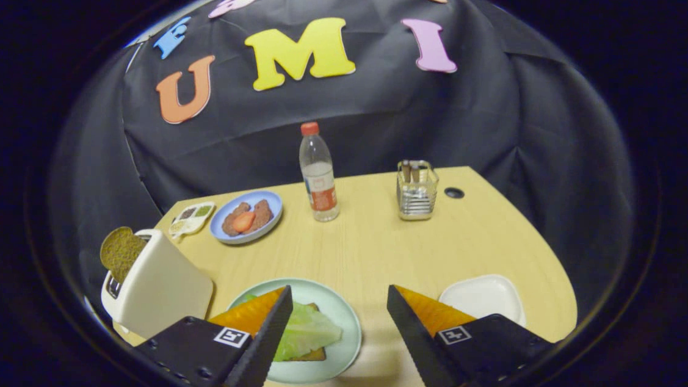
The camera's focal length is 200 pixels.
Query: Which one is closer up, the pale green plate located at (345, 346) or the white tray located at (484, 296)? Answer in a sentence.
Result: When the pale green plate located at (345, 346) and the white tray located at (484, 296) are compared by distance to the camera, the closer is the pale green plate.
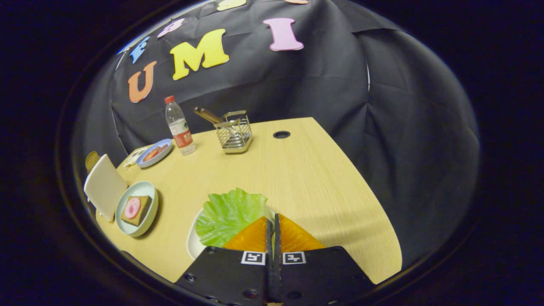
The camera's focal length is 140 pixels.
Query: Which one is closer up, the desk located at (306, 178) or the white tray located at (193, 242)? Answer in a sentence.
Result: When the desk located at (306, 178) and the white tray located at (193, 242) are compared by distance to the camera, the closer is the white tray.
